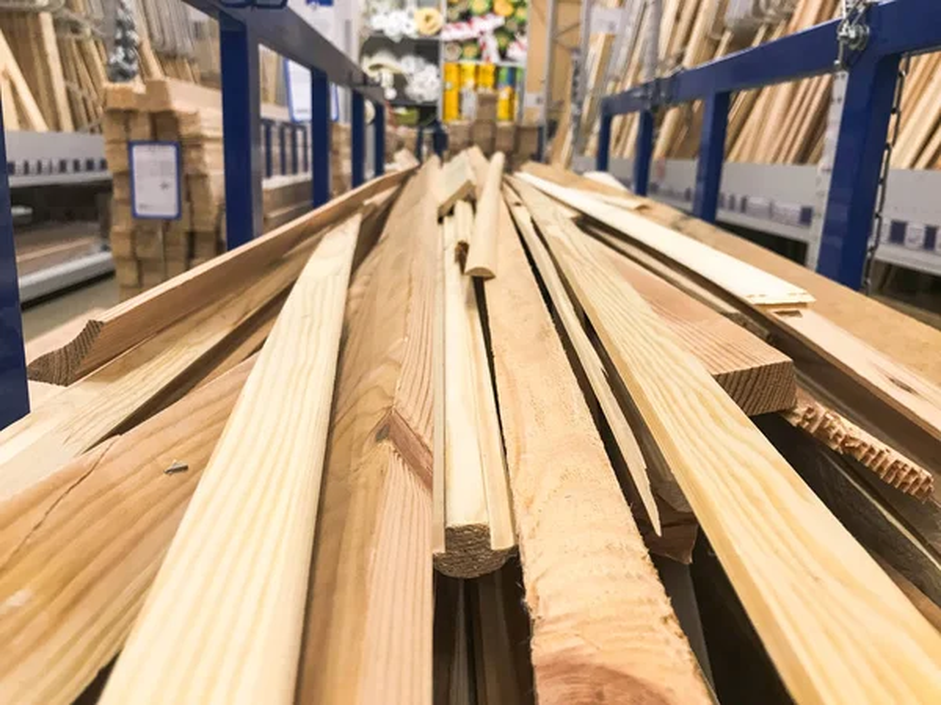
the wooden plank at (192, 290) range from camera - 11.4 ft
estimated depth of the surface at (173, 491) - 8.9 ft
depth gap the surface at (937, 3) vs the surface at (336, 544) - 3.4 ft
